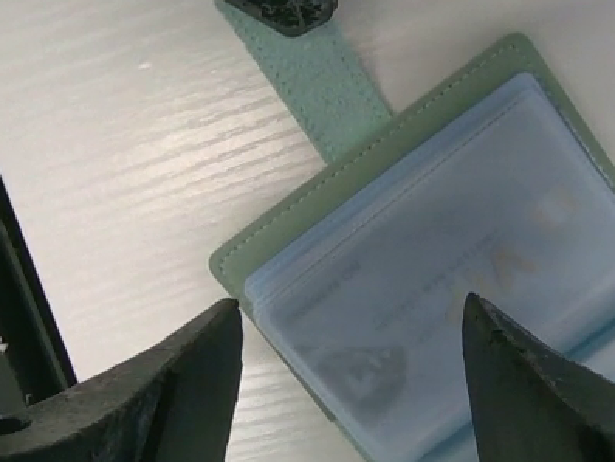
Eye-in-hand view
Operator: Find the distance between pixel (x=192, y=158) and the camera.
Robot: 16.8 cm.
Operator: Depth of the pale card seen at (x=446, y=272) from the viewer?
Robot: 15.7 cm.
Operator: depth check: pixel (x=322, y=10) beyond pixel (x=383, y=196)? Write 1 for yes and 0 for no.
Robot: 0
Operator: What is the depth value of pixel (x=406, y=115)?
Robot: 16.0 cm.
